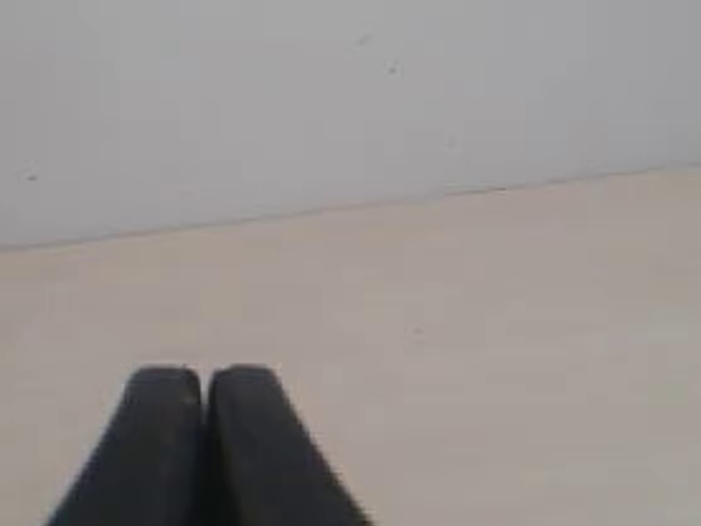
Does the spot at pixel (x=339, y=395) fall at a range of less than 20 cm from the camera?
no
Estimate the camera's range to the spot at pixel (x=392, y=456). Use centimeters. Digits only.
50.5
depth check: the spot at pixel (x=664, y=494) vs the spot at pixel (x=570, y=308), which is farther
spot at pixel (x=570, y=308)
